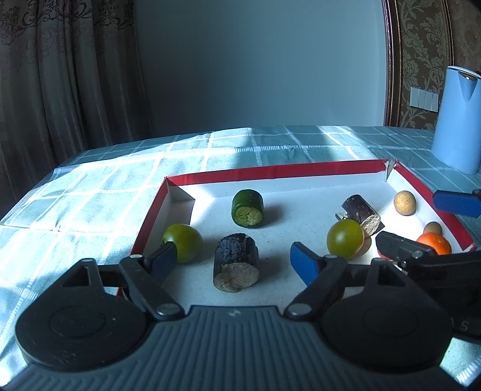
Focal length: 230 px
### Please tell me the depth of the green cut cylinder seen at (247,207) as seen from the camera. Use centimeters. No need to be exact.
It's roughly 21cm from the lens.

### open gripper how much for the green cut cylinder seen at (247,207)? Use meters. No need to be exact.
About 0.03m, judging by the image.

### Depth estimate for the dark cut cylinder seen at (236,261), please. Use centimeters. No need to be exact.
Depth: 15cm.

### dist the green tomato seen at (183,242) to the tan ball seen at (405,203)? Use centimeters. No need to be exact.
24cm

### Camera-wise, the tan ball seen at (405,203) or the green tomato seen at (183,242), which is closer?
Going with the green tomato.

